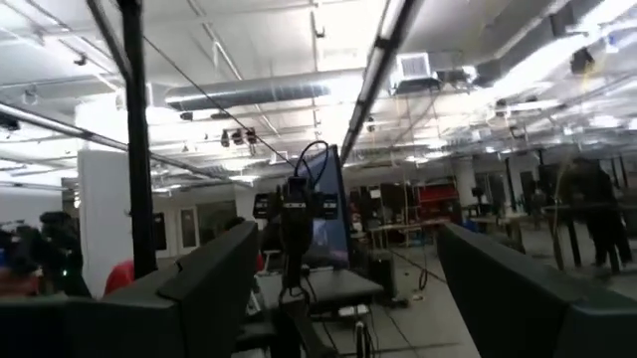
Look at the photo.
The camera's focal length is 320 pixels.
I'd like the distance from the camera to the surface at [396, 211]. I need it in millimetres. 5469
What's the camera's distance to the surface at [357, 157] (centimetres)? 562.0
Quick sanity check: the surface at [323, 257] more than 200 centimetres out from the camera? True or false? false
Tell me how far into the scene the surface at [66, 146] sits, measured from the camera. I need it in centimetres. 454.3
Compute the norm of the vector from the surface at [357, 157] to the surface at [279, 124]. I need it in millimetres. 1459
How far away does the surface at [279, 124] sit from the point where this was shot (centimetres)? 547.4
